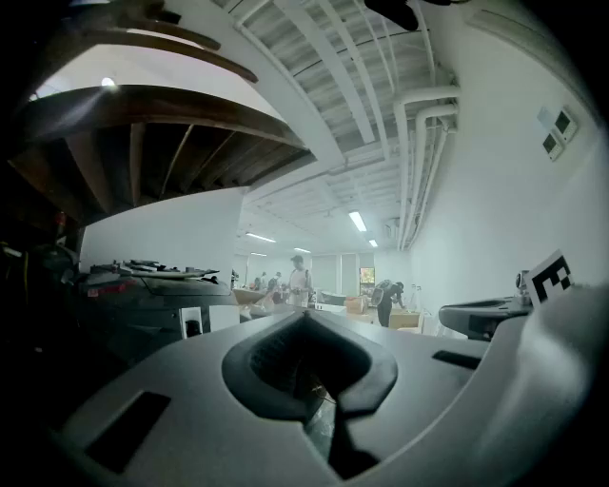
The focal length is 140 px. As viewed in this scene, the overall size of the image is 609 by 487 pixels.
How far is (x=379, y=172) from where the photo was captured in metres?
1.90

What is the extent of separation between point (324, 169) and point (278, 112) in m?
0.86

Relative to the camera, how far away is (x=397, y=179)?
1985mm

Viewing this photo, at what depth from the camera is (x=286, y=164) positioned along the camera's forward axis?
70.07 inches

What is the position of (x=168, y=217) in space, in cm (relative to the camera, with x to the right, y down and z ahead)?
(-147.7, -25.7, 124.0)

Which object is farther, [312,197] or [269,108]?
[312,197]

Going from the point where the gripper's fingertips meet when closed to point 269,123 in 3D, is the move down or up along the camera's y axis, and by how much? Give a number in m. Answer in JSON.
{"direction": "up", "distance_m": 0.912}

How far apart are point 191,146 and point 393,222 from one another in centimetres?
417.7

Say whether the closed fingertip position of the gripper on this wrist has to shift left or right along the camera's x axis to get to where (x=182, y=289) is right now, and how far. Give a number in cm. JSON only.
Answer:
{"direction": "left", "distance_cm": 43.3}

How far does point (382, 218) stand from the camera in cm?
349.1

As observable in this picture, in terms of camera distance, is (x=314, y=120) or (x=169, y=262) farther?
(x=169, y=262)

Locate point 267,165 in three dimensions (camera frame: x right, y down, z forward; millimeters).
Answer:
(-425, -920, 1609)

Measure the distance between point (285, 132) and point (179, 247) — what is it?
163.1 centimetres

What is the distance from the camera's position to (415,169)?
130.3 centimetres

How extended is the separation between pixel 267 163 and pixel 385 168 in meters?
1.64

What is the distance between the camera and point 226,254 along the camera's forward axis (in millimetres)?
1905

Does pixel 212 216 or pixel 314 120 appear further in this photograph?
pixel 212 216

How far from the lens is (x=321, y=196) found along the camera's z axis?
267.7cm

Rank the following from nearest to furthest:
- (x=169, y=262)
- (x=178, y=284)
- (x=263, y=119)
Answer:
(x=178, y=284), (x=263, y=119), (x=169, y=262)

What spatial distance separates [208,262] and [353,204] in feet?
9.21

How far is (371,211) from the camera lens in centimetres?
317.3

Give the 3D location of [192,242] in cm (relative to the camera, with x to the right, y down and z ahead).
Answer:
(-132.2, 1.9, 148.5)

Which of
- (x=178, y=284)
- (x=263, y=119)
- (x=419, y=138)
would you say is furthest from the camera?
(x=419, y=138)

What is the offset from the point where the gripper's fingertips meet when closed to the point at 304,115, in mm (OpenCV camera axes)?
(10, -1095, 865)

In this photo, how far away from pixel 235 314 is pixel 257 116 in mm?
1204

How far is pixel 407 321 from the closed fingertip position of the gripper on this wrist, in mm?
3450

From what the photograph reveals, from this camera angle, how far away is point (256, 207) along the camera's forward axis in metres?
3.16
